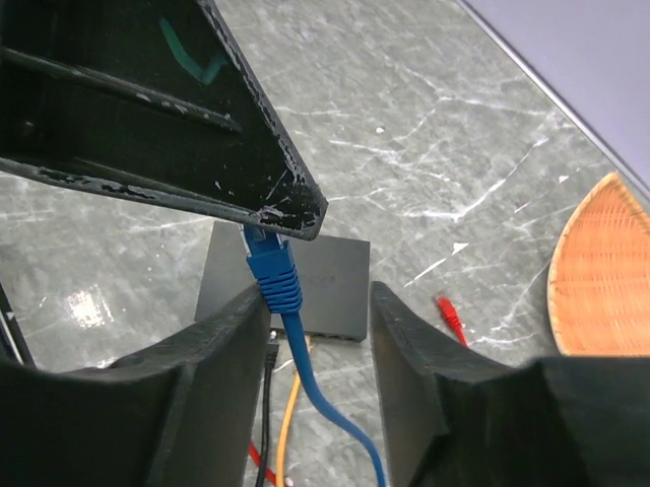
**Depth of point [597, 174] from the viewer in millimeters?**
Close to 539 millimeters.

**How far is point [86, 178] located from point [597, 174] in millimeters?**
Around 617 millimeters.

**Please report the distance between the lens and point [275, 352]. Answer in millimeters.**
Depth: 369 millimeters.

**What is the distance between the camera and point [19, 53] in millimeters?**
I'd estimate 81 millimeters.

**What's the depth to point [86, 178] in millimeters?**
It's 94 millimeters away.

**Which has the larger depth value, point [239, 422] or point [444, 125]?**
My answer is point [444, 125].

